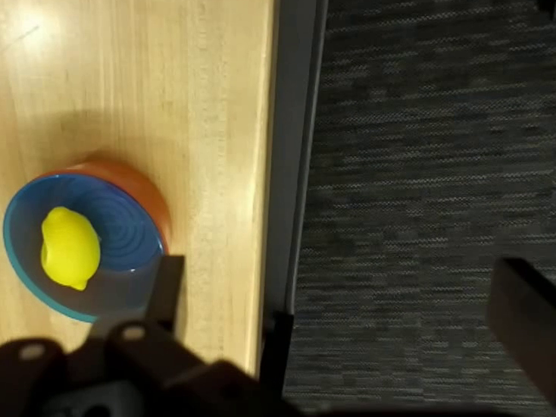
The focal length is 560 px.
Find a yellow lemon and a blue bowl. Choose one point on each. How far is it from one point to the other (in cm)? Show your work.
Yellow lemon: pixel (70, 247), depth ≈ 37.7 cm
Blue bowl: pixel (117, 291), depth ≈ 40.1 cm
Gap across the image ≈ 4.3 cm
Depth gap = 40.1 - 37.7 = 2.4 cm
Total distance = √(gap across the image² + depth gap²) = √(4.3² + 2.4²) = 4.9 cm
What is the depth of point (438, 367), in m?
1.689
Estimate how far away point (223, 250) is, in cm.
41.8
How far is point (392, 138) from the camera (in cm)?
140.2
